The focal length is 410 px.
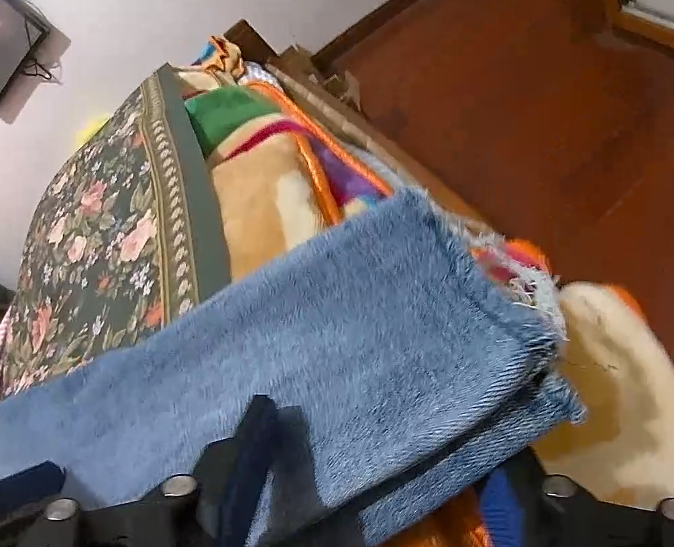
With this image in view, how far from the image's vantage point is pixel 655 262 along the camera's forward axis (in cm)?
54.5

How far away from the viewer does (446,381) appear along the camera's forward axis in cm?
10.7

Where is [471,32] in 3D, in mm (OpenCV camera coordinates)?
(424, -809, 1154)

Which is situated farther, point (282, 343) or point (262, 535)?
point (282, 343)

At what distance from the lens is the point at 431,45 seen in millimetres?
1230

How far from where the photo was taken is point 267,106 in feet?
1.314

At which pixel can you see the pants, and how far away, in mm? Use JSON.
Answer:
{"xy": [310, 358], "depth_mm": 136}

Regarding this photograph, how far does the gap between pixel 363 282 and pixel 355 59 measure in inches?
61.71

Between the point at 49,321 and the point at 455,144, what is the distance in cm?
89.3

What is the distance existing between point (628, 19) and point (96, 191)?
46.86 inches

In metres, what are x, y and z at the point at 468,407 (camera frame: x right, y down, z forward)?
(0.033, 0.033, 0.097)

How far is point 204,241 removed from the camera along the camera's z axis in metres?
0.281

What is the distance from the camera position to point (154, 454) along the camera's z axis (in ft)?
0.491

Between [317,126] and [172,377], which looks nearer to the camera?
[172,377]

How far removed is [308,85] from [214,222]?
502 millimetres

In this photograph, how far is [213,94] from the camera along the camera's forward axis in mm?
432

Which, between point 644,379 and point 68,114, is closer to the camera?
point 644,379

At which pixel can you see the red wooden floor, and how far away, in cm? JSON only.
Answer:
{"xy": [544, 96], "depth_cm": 84.8}

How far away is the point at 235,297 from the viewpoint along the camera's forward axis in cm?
16.1
